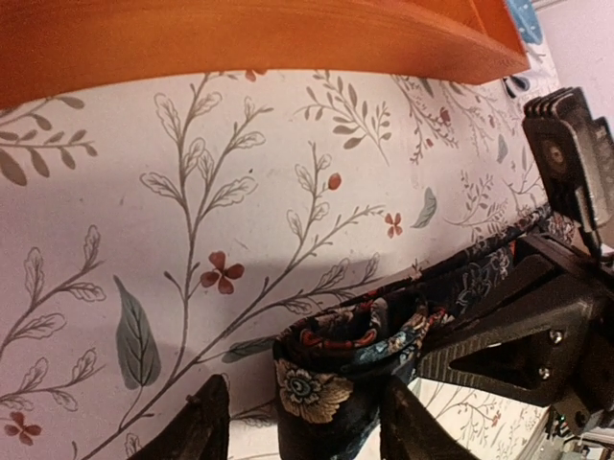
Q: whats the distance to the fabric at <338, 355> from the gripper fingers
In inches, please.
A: roughly 0.8 inches
